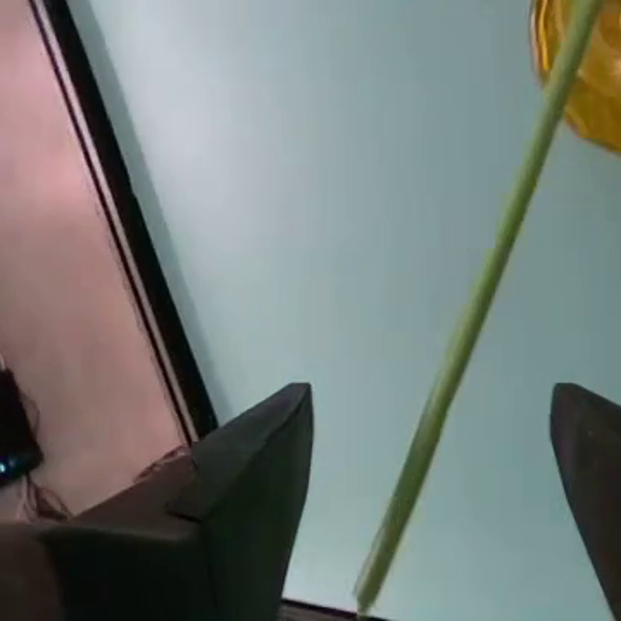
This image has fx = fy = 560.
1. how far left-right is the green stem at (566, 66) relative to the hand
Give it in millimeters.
right by 26 mm
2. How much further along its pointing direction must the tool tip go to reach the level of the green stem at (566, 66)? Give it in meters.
around 0.026 m
